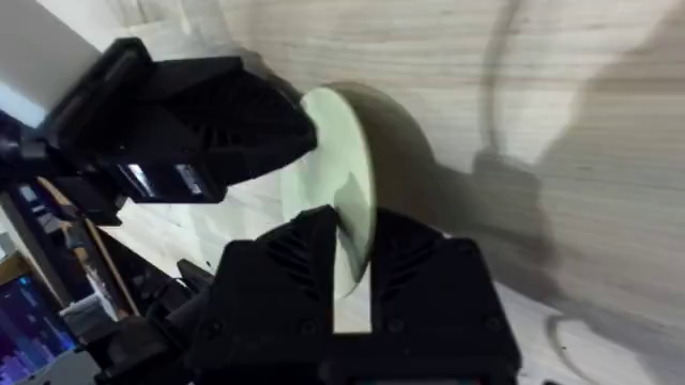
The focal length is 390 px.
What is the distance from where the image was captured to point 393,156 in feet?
0.682

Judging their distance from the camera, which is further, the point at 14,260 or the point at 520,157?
the point at 14,260

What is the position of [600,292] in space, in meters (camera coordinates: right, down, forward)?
(0.108, 0.045, 0.166)

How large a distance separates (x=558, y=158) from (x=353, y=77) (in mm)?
103

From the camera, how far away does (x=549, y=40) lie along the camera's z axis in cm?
13.8

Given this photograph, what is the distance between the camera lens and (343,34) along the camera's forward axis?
0.195 metres

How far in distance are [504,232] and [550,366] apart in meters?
0.080

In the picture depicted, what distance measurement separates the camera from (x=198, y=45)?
281mm

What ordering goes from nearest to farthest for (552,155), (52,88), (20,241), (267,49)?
(552,155), (52,88), (267,49), (20,241)

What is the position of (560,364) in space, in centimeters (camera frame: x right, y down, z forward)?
(10.7, 9.0, 19.7)

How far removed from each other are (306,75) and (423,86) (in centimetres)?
7.5

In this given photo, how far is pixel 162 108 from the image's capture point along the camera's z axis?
0.209 metres

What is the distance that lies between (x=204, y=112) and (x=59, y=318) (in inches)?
81.70

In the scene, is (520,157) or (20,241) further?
(20,241)

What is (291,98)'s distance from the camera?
0.789 ft

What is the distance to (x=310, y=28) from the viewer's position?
0.677 ft

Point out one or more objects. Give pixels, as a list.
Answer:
- plate [341, 183]

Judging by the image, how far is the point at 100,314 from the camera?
1.869 meters
